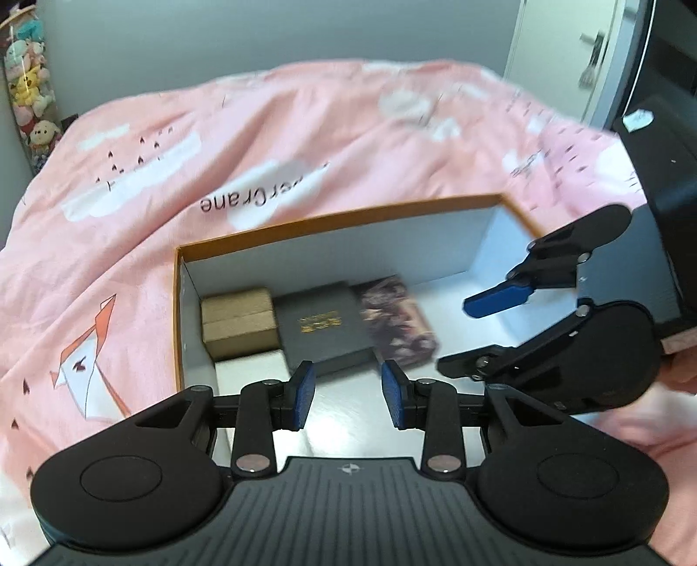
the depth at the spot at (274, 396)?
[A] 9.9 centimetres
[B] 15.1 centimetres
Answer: A
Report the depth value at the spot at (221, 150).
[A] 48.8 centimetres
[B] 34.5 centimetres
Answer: B
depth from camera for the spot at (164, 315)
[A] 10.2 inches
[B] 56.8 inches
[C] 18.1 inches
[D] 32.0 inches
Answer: A
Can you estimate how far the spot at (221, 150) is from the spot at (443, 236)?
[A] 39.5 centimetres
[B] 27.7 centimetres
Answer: B
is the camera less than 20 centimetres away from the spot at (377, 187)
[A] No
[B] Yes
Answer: A
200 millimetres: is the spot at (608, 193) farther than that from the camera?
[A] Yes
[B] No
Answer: A
